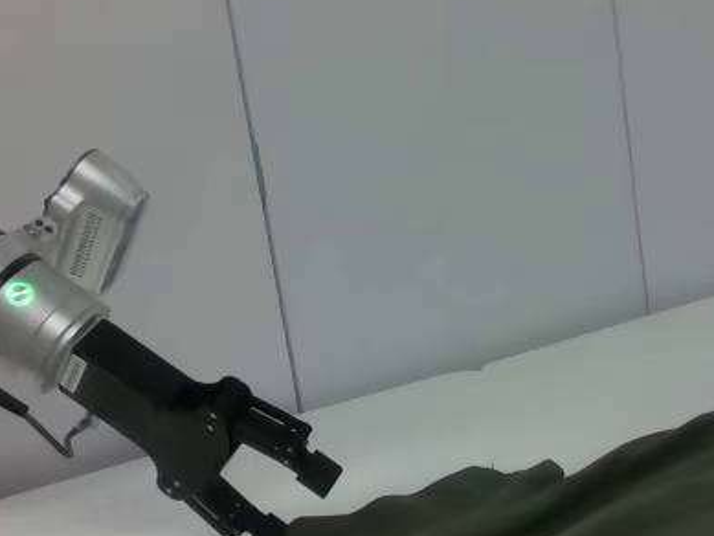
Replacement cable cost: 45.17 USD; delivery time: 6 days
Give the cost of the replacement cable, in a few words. 45.17 USD
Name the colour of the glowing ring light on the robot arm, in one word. Green
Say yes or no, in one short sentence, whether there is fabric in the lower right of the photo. Yes, there is fabric in the lower right.
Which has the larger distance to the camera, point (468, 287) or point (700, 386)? point (468, 287)
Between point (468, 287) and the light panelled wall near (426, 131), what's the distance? ~5.9 inches
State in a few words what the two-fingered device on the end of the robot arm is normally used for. Gripping and picking up objects
